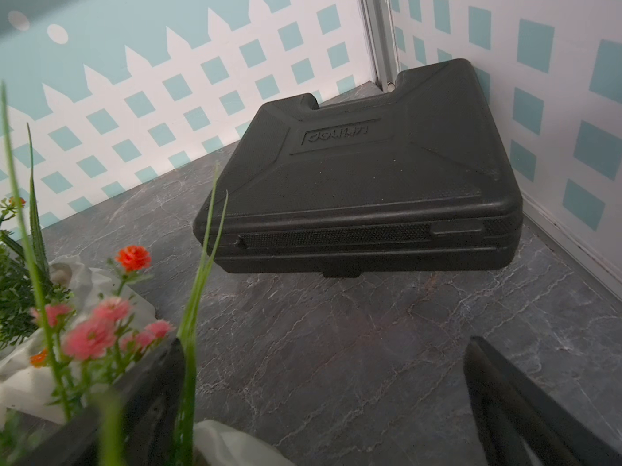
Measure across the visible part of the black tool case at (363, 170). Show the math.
Physical span ≈ 22.0 cm
Endpoints: (219, 178), (509, 162)
Apparent span = √((509 - 219)² + (178 - 162)²) = 290 px
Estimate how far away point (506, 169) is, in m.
0.175
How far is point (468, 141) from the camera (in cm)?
19.9
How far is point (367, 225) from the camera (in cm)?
18.8
